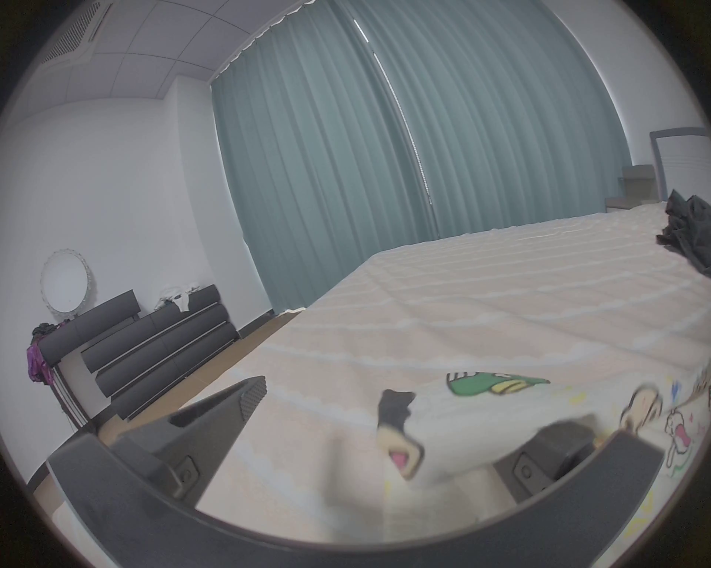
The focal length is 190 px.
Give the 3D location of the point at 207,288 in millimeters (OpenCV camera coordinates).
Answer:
(-1255, 41, 1386)

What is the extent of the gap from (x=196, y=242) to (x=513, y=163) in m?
2.369

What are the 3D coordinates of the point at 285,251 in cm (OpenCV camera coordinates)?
(-59.8, -28.3, 159.7)

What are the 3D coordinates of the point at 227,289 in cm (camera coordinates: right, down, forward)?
(-114.8, 5.3, 154.0)

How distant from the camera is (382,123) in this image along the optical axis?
96.2 cm

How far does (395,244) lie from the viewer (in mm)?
1222

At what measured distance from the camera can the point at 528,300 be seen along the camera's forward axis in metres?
0.206

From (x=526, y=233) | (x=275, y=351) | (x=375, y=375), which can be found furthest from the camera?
(x=526, y=233)

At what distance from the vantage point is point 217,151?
146.3 centimetres

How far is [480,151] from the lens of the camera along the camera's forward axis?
827 millimetres

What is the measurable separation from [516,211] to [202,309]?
2.333 metres

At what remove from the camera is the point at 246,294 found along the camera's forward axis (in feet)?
5.570

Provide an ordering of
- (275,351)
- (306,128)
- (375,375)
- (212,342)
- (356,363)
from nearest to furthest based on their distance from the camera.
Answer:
(375,375) → (356,363) → (275,351) → (306,128) → (212,342)

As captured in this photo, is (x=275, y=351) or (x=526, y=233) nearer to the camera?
(x=275, y=351)

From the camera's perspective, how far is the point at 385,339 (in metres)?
0.248

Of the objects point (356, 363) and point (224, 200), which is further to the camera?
point (224, 200)

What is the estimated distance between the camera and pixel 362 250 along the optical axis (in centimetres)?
133.2

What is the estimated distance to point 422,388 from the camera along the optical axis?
0.151 metres

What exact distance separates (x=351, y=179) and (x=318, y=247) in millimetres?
564

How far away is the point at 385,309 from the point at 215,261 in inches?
68.29

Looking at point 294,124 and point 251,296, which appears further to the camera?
point 251,296

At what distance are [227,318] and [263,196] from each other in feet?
3.674

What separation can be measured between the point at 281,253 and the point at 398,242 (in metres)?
1.012
